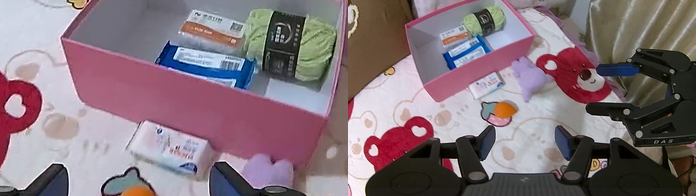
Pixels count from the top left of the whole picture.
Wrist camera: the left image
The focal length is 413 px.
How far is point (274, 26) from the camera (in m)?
0.446
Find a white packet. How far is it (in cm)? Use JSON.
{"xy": [173, 148], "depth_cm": 41.3}
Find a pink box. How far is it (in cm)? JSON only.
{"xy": [195, 107], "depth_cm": 38.7}
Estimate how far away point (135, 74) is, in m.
0.392
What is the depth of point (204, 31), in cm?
49.9
